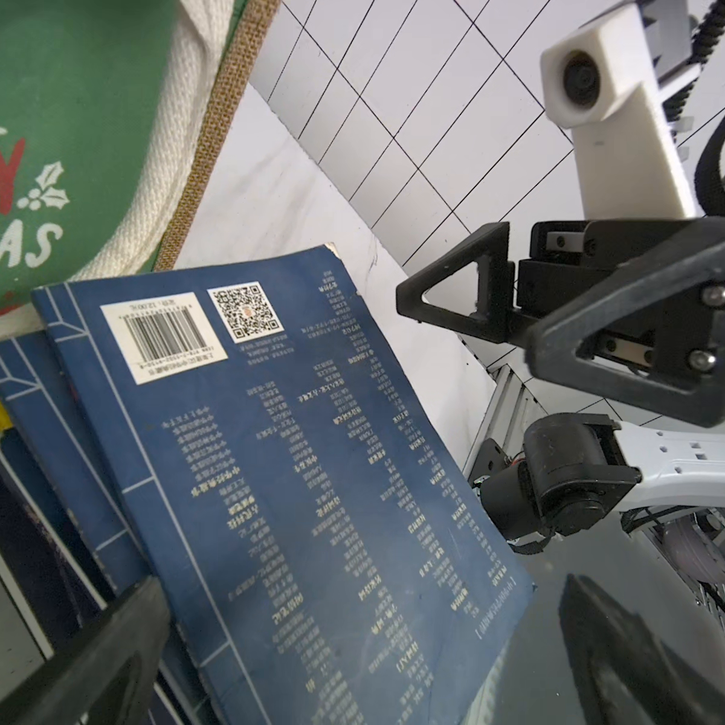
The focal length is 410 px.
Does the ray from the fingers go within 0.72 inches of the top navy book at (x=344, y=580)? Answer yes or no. no
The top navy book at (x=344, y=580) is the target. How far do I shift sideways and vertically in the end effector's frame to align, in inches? left 0.1 inches, then down 1.5 inches
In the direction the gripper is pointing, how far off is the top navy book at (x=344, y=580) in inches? 1.3 inches
